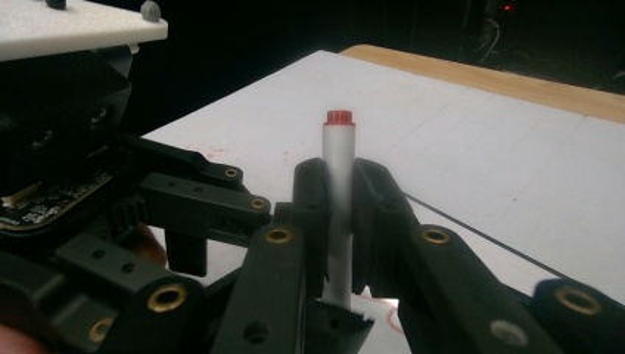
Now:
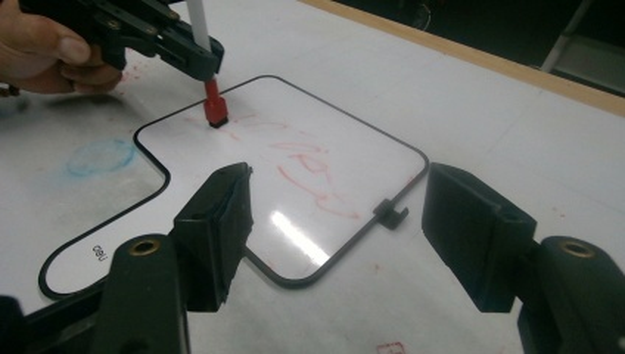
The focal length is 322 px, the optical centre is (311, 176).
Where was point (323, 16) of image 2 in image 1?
[409, 80]
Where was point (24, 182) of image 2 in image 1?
out of view
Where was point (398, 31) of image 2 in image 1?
[503, 85]
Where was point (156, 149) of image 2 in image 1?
hidden
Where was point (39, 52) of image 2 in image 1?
hidden
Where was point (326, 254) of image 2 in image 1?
out of view
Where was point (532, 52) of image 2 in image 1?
out of view
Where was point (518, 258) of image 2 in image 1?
on the gripper
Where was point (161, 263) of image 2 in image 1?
on the gripper
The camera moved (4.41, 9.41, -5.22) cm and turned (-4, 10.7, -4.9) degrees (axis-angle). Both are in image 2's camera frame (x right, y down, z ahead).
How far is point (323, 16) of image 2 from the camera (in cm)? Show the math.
In image 1: (409, 80)
Lens distortion: small
Corrected for the turn = (409, 80) rotated by (4, -10.7, 4.9) degrees = (356, 66)
Parallax in y = 66 − 16 = 50 px
Pixels from centre = 66 − 176 = -110 px
Depth = (focal length × move down − pixels from centre × move ahead) / parallax = (322 × 9.41 − (-110) × (-5.22)) / 50 = (3030.02 − 574.2) / 50 = 2455.82 / 50 = 49.1 cm
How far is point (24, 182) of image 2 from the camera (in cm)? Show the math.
In image 1: out of view, so can't triangulate
Depth ≈ 23.1 cm
